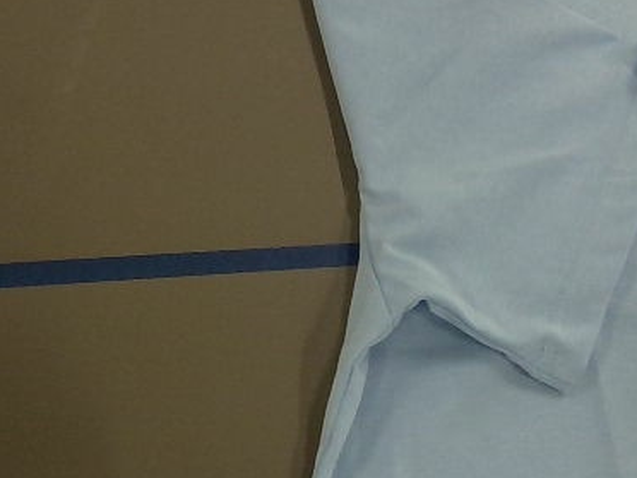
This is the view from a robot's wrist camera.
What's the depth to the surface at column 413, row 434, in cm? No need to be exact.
~31 cm
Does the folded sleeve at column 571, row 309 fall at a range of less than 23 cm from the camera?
no
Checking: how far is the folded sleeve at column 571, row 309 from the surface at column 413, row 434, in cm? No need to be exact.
~9 cm
